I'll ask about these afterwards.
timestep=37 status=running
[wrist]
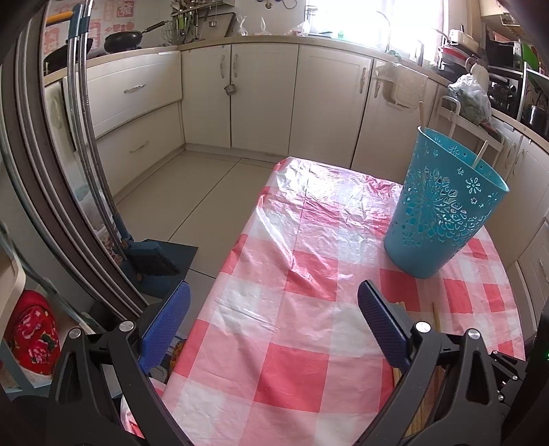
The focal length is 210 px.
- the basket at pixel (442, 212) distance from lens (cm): 15.6
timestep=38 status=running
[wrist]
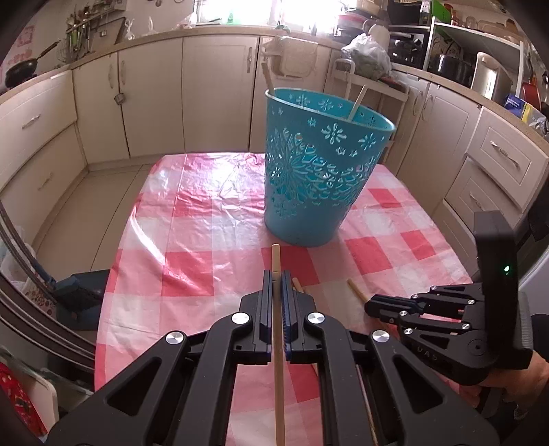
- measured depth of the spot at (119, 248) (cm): 19.7
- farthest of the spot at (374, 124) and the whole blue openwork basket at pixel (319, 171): spot at (374, 124)
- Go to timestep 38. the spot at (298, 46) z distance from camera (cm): 65.7
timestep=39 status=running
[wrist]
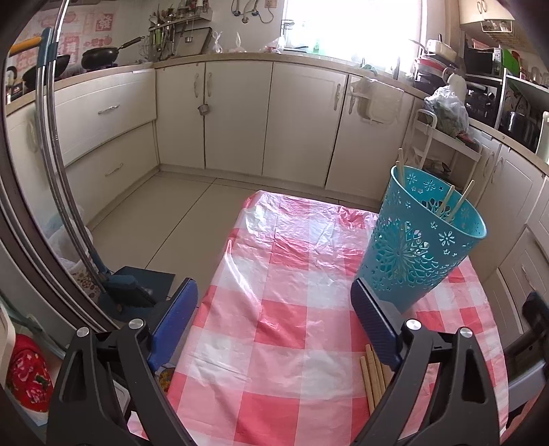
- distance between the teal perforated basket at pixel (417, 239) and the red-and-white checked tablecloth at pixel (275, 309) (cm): 16.8
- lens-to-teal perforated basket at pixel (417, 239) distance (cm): 15.7
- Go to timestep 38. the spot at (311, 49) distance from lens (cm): 67.4
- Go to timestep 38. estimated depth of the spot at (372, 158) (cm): 16.4
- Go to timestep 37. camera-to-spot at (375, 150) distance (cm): 99.8
